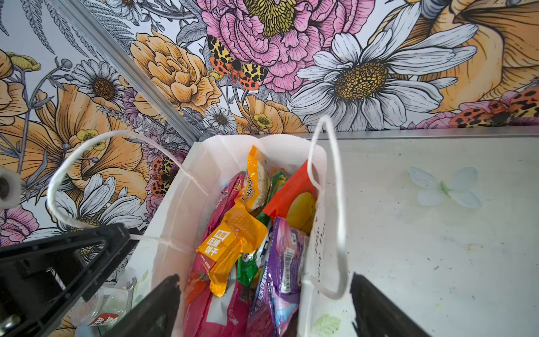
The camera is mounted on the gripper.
From the jaws, how far left or right is the green packet?
Left by 11mm.

How far is the green packet in front of your fingers, counting only the gripper's forward direction?
About 74mm.

